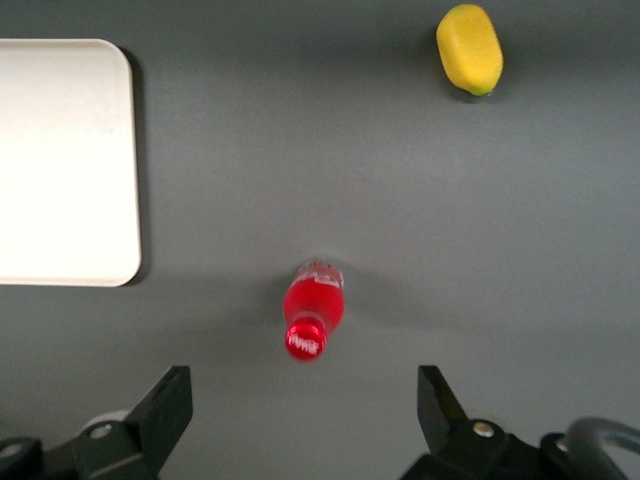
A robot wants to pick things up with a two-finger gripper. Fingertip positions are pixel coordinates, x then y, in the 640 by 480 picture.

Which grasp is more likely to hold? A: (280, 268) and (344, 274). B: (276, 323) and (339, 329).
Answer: B

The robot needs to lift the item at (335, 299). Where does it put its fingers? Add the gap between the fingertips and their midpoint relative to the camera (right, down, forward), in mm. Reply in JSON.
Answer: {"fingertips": [[276, 312], [342, 325]], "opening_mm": 49, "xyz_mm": [-11, 57, 282]}

